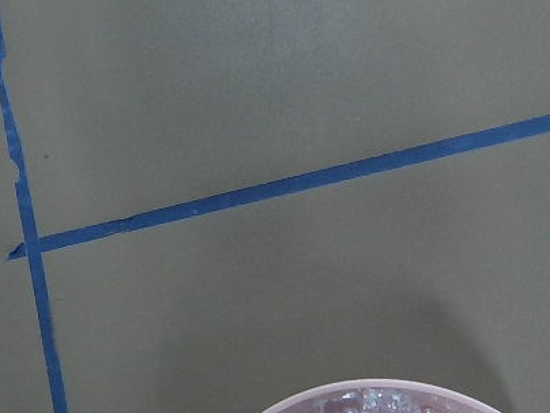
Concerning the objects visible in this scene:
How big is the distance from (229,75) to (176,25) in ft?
0.166

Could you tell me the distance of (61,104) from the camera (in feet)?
1.389

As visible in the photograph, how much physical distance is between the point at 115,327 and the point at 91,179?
0.100m

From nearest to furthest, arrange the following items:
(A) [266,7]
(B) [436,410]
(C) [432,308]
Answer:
(B) [436,410], (C) [432,308], (A) [266,7]

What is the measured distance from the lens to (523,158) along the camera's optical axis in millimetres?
391

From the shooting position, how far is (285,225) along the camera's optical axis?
0.400 m

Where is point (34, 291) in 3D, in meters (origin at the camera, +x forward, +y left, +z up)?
(0.411, 0.161, -0.057)

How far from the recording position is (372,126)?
0.401 m

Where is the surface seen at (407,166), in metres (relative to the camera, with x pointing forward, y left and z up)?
(0.397, -0.081, 0.024)

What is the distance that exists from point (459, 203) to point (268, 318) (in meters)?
0.136

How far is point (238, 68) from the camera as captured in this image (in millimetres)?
414

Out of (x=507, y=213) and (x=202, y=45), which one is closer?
(x=507, y=213)

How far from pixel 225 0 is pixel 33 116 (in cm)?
15.1

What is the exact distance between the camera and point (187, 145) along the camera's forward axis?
41.2cm

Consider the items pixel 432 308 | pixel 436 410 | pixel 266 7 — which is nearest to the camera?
pixel 436 410

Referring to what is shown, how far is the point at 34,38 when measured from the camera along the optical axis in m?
0.431

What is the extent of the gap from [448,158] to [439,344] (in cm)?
11.3

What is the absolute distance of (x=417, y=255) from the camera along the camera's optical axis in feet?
1.280

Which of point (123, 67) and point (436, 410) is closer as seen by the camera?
point (436, 410)

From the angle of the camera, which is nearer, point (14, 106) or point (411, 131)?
point (411, 131)

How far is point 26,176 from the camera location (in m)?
0.420

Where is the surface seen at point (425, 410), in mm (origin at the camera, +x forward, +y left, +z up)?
(330, -79, -107)

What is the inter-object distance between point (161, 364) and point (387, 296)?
15.0 centimetres
